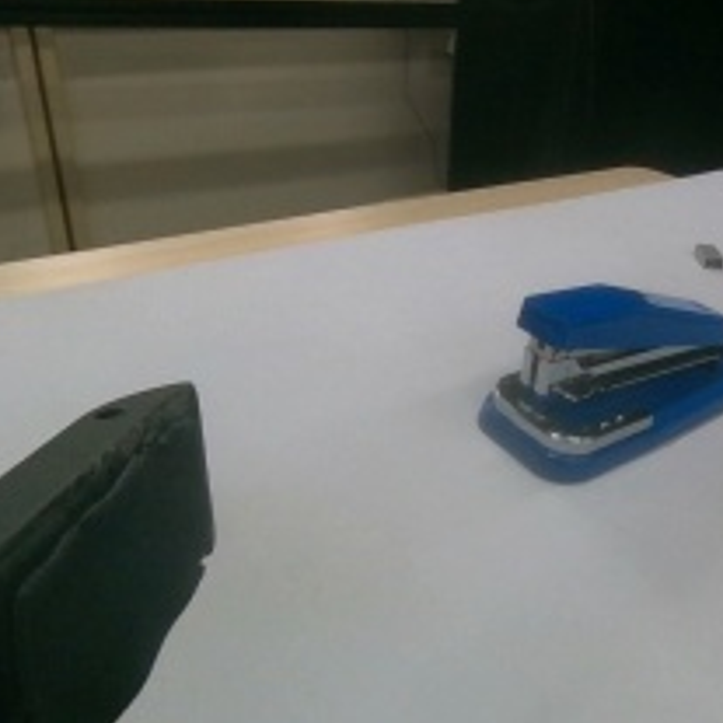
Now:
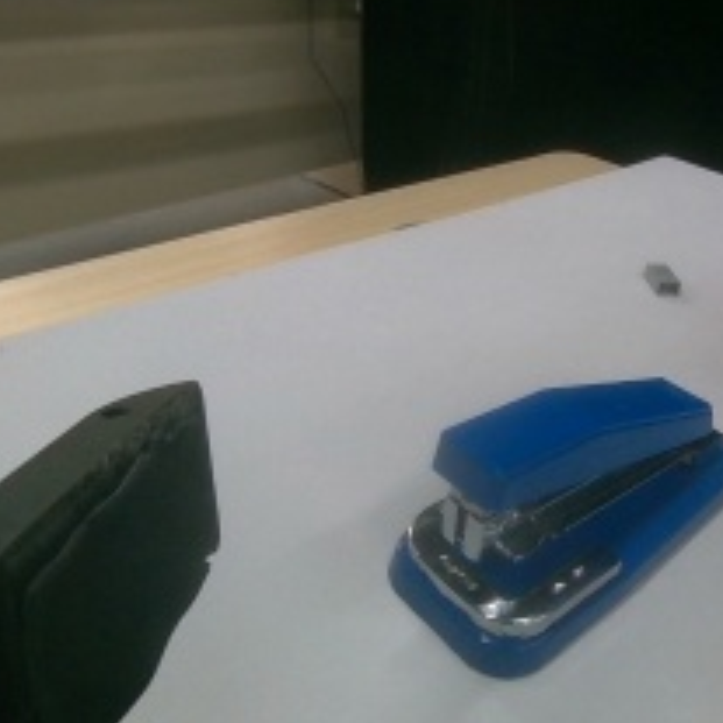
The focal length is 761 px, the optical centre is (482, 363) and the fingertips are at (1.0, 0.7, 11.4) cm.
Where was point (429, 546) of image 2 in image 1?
[510, 392]
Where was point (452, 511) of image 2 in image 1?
[528, 360]
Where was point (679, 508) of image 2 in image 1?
[703, 394]
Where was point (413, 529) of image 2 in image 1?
[497, 386]
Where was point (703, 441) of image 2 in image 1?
out of view
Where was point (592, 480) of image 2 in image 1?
[636, 359]
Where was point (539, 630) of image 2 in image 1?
[587, 450]
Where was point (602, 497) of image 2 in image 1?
[643, 372]
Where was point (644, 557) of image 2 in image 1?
[673, 420]
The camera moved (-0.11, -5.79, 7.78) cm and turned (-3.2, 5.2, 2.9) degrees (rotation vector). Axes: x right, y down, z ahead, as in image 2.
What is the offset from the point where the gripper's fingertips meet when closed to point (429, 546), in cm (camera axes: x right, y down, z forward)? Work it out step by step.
Same point in image 1: (510, 392)
Lens distortion: small
Corrected for the turn = (510, 392) rotated by (3.2, -5.2, -2.9) degrees = (441, 350)
Shift in y = 350 - 546 = -196 px
Pixels from centre = 350 - 363 = -13 px
Depth = (focal length * move down - pixels from centre * move ahead) / shift = (761 * (-5.79) - (-13) * 7.78) / (-196) = (-4406.19 - (-101.14)) / (-196) = -4305.05 / (-196) = 22.0 cm
Right of the camera = (x - centre x) * depth / focal length = (429 - 482) * 22.0 / 761 = -1.5 cm
Down from the camera = (y - centre y) * depth / focal length = (546 - 363) * 22.0 / 761 = 5.3 cm
Offset = (right, down, depth) - fingertips = (-1.5, 5.3, 22.0) - (1.0, 0.7, 11.4) = (-2.5, 4.6, 10.6) cm
If I closed now, would that point be between the fingertips? no
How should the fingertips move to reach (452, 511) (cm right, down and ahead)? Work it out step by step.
Same point in image 1: (528, 360)
Lens distortion: small
Corrected for the turn = (528, 360) rotated by (3.2, -5.2, -2.9) degrees = (458, 317)
Shift in y = 317 - 511 = -194 px
Pixels from centre = 317 - 363 = -46 px
Depth = (focal length * move down - pixels from centre * move ahead) / shift = (761 * (-5.79) - (-46) * 7.78) / (-194) = (-4406.19 - (-357.88)) / (-194) = -4048.31 / (-194) = 20.9 cm
Right of the camera = (x - centre x) * depth / focal length = (452 - 482) * 20.9 / 761 = -0.8 cm
Down from the camera = (y - centre y) * depth / focal length = (511 - 363) * 20.9 / 761 = 4.1 cm
Offset = (right, down, depth) - fingertips = (-0.8, 4.1, 20.9) - (1.0, 0.7, 11.4) = (-1.8, 3.4, 9.5) cm
If I closed now, would that point be between the fingertips? no
